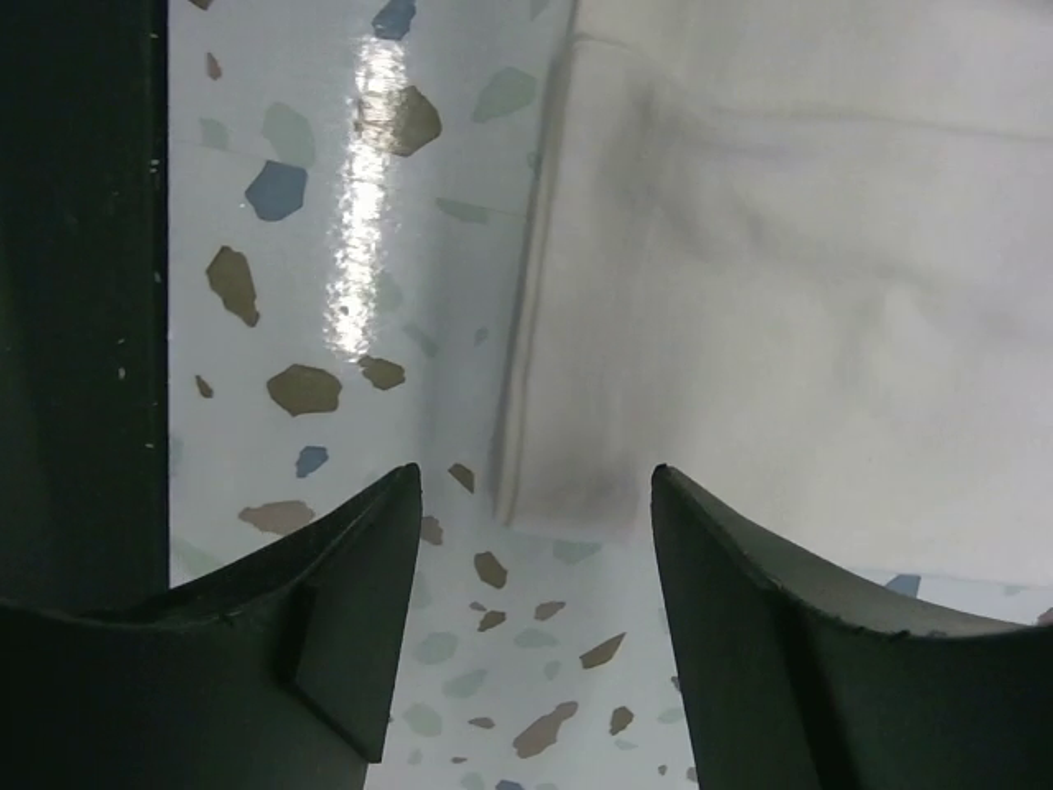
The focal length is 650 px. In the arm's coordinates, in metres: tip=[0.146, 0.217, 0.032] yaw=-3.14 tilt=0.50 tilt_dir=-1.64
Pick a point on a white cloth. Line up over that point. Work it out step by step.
White cloth: pixel (787, 295)
Spot straight below the gripper: (530, 434)
Gap right in the image ≈ 0.065 m
Gap up in the image ≈ 0.038 m
Image right, in the arm's axes = (cos(yaw), sin(yaw)) = (cos(-3.14), sin(-3.14)) = (-1.000, -0.002)
Image up, in the arm's axes = (-sin(yaw), cos(yaw)) = (0.002, -1.000)
Move = gap right * image right + gap up * image up = 0.065 * (-1.000, -0.002) + 0.038 * (0.002, -1.000) = (-0.065, -0.038) m
New position = tip + move = (0.146, 0.217) + (-0.065, -0.038) = (0.081, 0.179) m
Distance to move = sqrt((-0.065)^2 + (-0.038)^2) = 0.075 m
Already lined up (within 0.02 m)? 0.075 >= 0.02, so no
